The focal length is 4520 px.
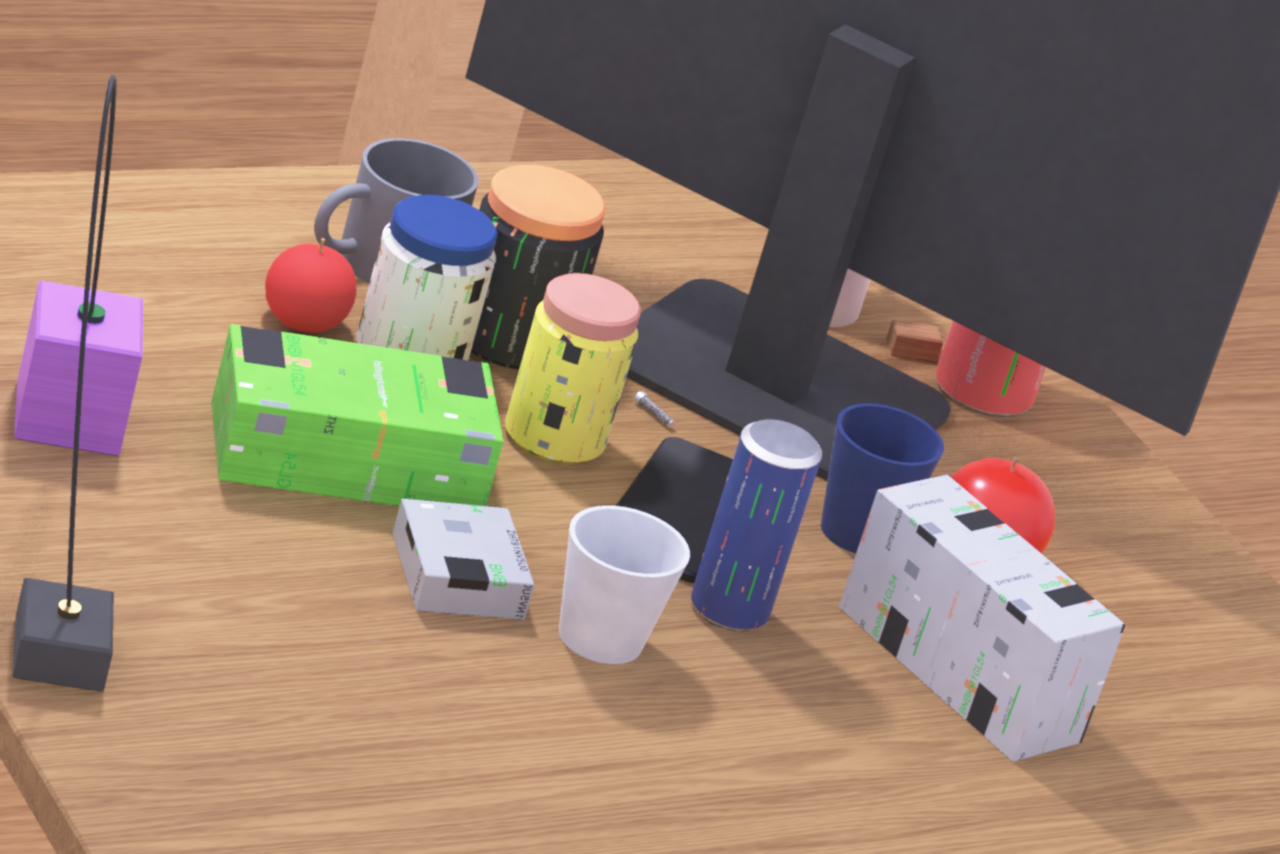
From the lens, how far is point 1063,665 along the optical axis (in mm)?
2827

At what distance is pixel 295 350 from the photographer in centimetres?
293.9

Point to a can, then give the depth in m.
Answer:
[756,525], 2.856 m

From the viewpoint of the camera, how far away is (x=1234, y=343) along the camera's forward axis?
548.9 cm

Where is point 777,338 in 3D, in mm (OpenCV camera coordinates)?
(96, -61, 3137)

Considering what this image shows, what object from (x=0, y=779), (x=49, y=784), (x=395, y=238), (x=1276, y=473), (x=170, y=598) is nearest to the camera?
(x=49, y=784)

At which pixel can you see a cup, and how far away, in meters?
(617, 581), 2.788 meters

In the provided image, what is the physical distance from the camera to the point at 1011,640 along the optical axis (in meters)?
2.84

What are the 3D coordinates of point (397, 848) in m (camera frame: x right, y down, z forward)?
(-0.140, 0.244, 2.611)

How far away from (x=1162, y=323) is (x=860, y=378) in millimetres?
273

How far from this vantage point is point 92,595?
8.842 feet

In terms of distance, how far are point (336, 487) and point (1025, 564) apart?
44.5 centimetres

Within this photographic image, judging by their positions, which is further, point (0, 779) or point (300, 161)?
point (300, 161)

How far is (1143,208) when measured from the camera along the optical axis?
299.5 centimetres

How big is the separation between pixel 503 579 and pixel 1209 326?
52.0 centimetres

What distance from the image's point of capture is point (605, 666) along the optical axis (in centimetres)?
282.9

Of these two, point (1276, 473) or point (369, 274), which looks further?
point (1276, 473)

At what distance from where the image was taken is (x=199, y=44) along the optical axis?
5.46 m

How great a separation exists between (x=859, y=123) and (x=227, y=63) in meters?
2.49
